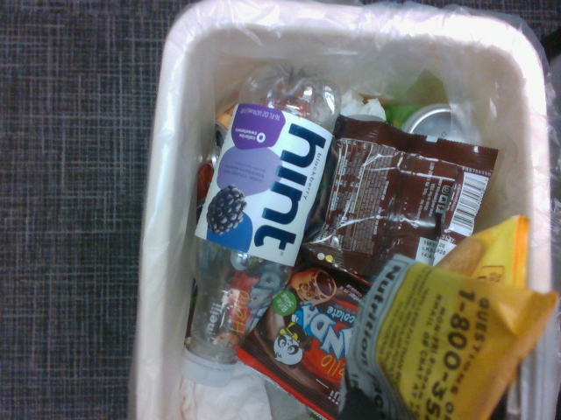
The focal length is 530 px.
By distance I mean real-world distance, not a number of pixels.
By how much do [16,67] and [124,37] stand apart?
0.096 m

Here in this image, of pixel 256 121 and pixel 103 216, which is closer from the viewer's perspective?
pixel 256 121

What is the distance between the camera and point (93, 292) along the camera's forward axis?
0.453 meters

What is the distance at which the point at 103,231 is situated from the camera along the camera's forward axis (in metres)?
0.457

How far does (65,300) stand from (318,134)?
0.913 feet

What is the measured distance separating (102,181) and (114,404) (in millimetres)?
189

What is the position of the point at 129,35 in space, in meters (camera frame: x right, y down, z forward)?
(-0.133, -0.155, 0.472)

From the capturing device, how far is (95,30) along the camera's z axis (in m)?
0.471

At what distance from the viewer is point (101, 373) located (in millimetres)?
448

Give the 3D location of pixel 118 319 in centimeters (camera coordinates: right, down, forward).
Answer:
(-13.6, 9.2, 45.2)

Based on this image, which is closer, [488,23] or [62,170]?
[488,23]

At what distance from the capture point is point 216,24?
0.288 metres

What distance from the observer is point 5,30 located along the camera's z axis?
465 mm

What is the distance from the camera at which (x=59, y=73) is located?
466 mm

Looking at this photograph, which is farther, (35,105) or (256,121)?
(35,105)

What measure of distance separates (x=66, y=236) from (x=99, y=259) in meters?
0.034

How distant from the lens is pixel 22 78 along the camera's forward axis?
463 mm

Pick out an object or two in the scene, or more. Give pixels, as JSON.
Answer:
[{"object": "yellow chip bag", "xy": [438, 341]}, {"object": "white trash bin", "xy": [166, 174]}]
